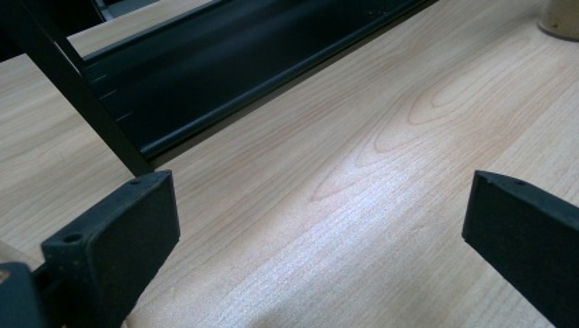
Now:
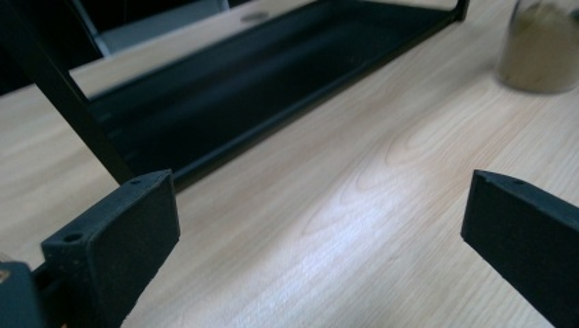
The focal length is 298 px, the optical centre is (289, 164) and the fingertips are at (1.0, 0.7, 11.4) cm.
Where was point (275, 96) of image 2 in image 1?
[283, 52]
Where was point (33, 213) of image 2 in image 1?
[23, 177]
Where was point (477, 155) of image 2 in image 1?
[518, 111]
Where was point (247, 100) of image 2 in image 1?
[253, 56]
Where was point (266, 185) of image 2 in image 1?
[272, 146]
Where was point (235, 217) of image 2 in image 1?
[236, 181]
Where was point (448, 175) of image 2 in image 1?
[483, 135]
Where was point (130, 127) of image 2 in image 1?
[126, 88]
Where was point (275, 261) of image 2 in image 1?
[280, 229]
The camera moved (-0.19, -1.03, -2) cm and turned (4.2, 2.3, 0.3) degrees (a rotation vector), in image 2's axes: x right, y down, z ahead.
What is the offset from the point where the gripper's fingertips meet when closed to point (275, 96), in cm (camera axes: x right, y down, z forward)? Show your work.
Same point in image 1: (283, 52)
Lens distortion: small
With the camera's turn undone = (283, 52) rotated by (-4.2, -2.3, -0.3) degrees = (271, 76)
Parallax in y = 76 - 96 = -20 px
Pixels from centre = 76 - 164 = -88 px
Depth = (focal length · move down - pixels from centre · move ahead) / parallax = (298 · (-1.03) - (-88) · (-2)) / (-20) = (-306.94 - 176) / (-20) = -482.94 / (-20) = 24.1 cm
Right of the camera = (x - centre x) · depth / focal length = (275 - 289) · 24.1 / 298 = -1.1 cm
Down from the camera = (y - centre y) · depth / focal length = (96 - 164) · 24.1 / 298 = -5.5 cm
Offset = (right, down, depth) - fingertips = (-1.1, -5.5, 24.1) - (1.0, 0.7, 11.4) = (-2.1, -6.2, 12.7) cm
If I closed now, would that point be between the fingertips? no
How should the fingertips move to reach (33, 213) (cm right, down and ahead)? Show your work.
Same point in image 1: (23, 177)
Lens distortion: small
With the camera's turn undone = (23, 177) rotated by (-4.2, -2.3, -0.3) degrees = (-1, 201)
Parallax in x = -1 - 33 = -34 px
Pixels from centre = -1 - 289 = -290 px
Depth = (focal length · move right - pixels from centre · move ahead) / parallax = (298 · (-0.19) - (-290) · (-2)) / (-34) = (-56.62 - 580) / (-34) = -636.62 / (-34) = 18.7 cm
Right of the camera ≈ -16.3 cm
Down from the camera ≈ 3.1 cm
Offset = (right, down, depth) - fingertips = (-16.3, 3.1, 18.7) - (1.0, 0.7, 11.4) = (-17.3, 2.4, 7.3) cm
If I closed now, would that point be between the fingertips? no
